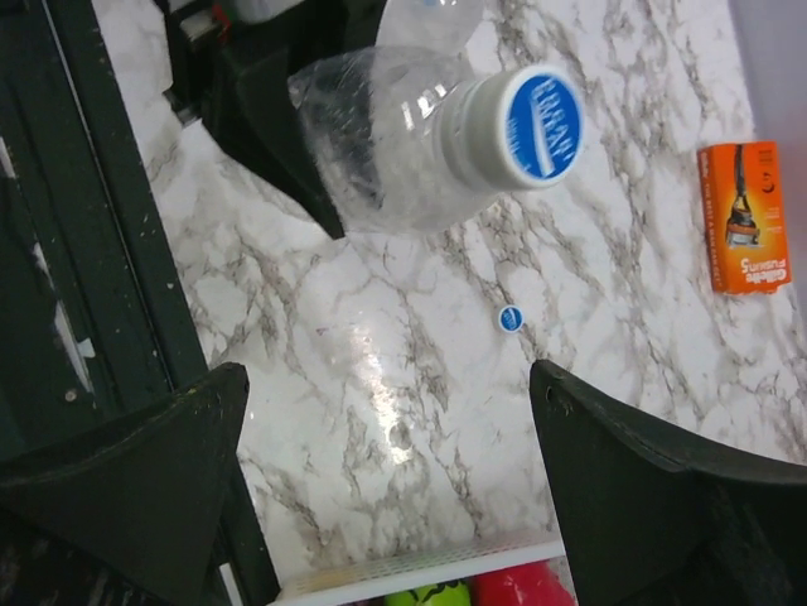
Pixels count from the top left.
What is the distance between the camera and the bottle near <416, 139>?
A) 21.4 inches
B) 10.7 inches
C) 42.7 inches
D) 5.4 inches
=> D)
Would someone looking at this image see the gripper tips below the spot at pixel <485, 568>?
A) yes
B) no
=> B)
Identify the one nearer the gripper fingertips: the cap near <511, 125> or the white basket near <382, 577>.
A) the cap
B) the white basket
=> A)
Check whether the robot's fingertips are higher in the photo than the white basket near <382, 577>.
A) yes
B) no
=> A)
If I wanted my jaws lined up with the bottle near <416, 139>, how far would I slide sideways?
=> 0.4 inches right
